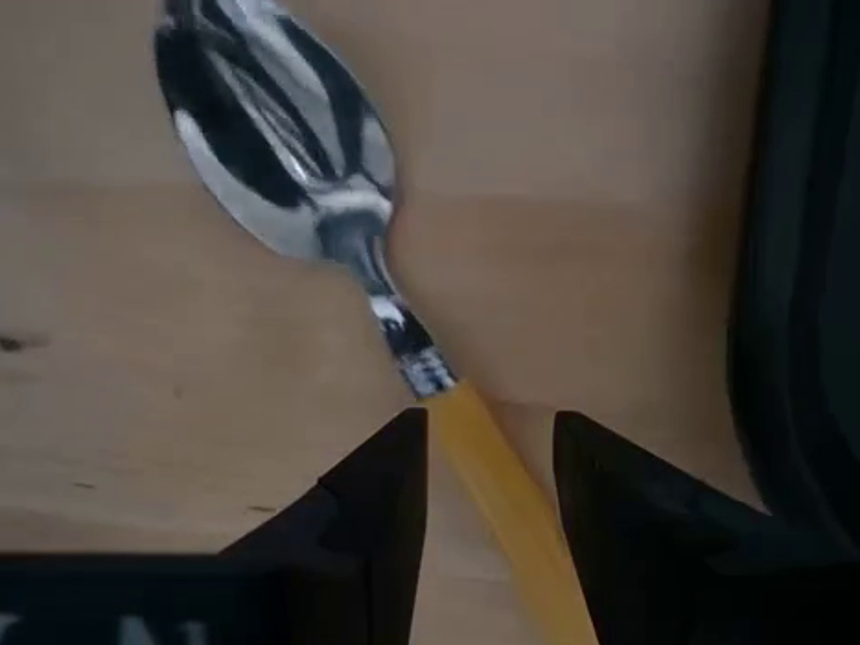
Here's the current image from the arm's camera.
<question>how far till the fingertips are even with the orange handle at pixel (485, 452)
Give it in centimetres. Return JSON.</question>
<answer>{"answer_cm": 3.4}</answer>
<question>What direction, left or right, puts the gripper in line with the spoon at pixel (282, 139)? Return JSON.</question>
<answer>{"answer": "left"}</answer>
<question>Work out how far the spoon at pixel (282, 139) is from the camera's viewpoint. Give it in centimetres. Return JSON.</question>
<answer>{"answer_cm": 14.3}</answer>
